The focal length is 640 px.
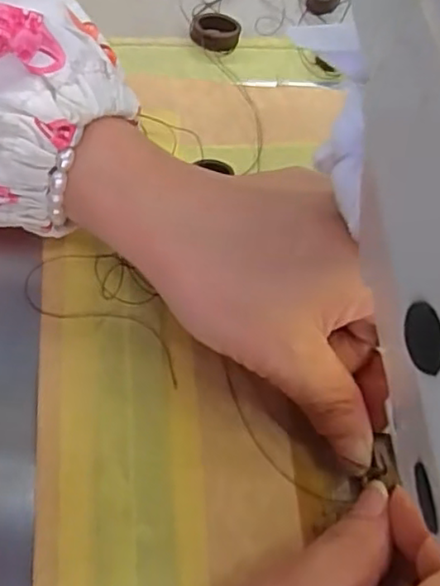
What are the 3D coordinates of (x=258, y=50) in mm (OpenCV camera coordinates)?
(18, -110, 278)

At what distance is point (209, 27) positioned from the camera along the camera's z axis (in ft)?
0.876

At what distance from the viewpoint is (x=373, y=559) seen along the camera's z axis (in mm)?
206

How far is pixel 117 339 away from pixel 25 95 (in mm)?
95

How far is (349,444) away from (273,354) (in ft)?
0.146

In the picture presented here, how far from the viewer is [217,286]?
194mm

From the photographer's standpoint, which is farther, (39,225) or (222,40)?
(222,40)

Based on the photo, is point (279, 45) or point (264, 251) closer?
point (264, 251)

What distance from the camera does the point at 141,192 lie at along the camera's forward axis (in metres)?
0.189

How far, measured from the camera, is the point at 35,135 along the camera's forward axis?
178 millimetres

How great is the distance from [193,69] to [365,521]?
0.182m

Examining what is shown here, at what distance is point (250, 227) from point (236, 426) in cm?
7.8

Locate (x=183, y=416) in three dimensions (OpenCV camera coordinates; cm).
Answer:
(-1.4, 4.0, 23.1)

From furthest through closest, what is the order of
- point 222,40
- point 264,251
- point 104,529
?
1. point 222,40
2. point 104,529
3. point 264,251

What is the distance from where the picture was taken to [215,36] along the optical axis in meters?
0.266

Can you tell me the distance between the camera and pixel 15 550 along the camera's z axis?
21.6cm

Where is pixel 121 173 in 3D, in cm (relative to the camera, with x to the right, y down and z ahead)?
(-3.0, -3.6, 18.9)

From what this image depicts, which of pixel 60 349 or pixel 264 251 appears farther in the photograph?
pixel 60 349

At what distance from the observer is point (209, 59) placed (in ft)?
0.893

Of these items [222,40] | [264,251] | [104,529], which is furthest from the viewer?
[222,40]

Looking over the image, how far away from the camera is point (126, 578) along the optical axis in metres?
0.216

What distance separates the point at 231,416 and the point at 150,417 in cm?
2.8
